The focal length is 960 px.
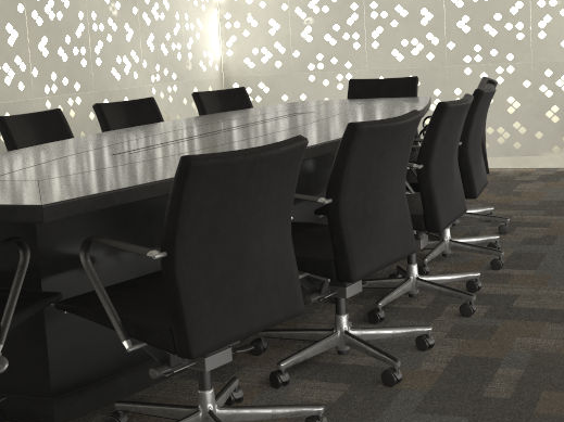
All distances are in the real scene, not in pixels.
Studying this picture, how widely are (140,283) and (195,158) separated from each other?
573 millimetres

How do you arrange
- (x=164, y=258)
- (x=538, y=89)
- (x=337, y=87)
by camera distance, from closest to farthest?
(x=164, y=258), (x=538, y=89), (x=337, y=87)

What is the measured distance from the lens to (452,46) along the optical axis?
6950mm

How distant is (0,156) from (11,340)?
0.86m

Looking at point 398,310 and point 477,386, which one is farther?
point 398,310

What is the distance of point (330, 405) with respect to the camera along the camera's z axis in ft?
8.61

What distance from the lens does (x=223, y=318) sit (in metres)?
2.16

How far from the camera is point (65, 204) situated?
2.16 meters

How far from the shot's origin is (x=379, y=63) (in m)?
7.03

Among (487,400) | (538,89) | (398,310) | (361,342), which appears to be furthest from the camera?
(538,89)

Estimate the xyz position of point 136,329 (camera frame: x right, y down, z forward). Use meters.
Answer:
(-0.33, 0.27, 2.18)

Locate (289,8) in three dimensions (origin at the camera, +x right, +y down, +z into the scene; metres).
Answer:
(0.06, -1.54, 7.24)

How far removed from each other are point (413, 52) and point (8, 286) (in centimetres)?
501

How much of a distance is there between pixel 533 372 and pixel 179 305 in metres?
1.20

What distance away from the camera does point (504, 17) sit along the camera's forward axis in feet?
21.8

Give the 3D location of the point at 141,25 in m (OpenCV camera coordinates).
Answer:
(-0.94, -1.25, 6.44)

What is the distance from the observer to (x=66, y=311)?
2337 millimetres

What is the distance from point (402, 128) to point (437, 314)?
92 cm

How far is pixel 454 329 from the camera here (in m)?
3.23

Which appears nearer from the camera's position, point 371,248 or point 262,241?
point 262,241

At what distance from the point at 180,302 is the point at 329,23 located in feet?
17.5

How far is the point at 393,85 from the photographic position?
5.51m

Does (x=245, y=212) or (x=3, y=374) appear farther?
(x=3, y=374)
